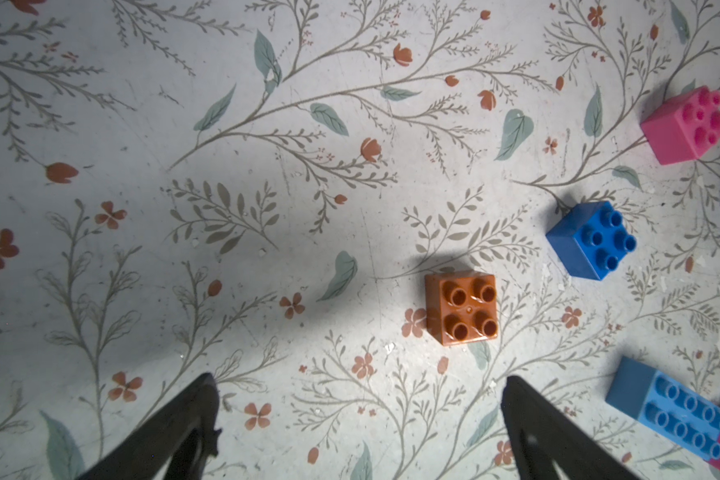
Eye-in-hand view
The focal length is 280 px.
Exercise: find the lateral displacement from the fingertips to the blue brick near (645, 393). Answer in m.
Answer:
0.168 m right
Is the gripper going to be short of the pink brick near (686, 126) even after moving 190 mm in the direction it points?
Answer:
No
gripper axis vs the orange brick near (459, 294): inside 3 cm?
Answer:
No
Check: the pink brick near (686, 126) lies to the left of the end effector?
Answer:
No
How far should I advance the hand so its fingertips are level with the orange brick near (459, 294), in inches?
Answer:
Around 1.9 in
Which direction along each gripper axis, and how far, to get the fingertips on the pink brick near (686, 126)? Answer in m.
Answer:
0.194 m right; 0.067 m up; 0.115 m forward
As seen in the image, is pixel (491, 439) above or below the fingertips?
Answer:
Below
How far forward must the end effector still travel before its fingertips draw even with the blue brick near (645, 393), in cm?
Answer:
Around 4.5 cm
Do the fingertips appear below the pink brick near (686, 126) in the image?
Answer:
Yes
